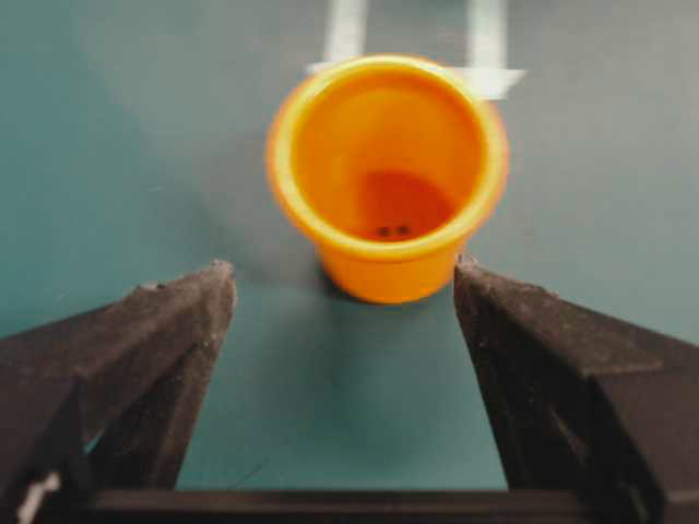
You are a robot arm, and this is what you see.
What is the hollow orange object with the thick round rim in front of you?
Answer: An orange cup
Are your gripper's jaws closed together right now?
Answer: No, your jaws are wide apart.
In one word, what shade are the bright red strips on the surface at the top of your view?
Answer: White
How much farther from the viewer is point (352,399) than point (582,431) (centimeters)? No need to be exact. Don't use digits.
Answer: Eleven centimetres.
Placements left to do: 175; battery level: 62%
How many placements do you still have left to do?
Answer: You have 175 placements left to do.
How far from the camera would you say the cup at (388,175) is (centimeters)? No need to be exact. Don't use digits.
Answer: Twenty-one centimetres.
